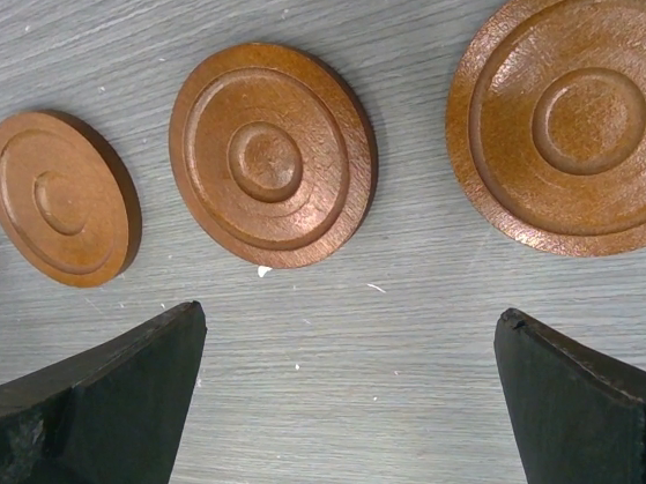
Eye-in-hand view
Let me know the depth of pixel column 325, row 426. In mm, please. ~305 mm
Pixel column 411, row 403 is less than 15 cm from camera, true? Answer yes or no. no
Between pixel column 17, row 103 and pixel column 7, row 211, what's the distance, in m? ~0.070 m
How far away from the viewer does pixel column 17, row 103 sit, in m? ~0.308 m
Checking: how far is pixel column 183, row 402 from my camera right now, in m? ~0.134 m
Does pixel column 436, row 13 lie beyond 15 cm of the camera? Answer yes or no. yes
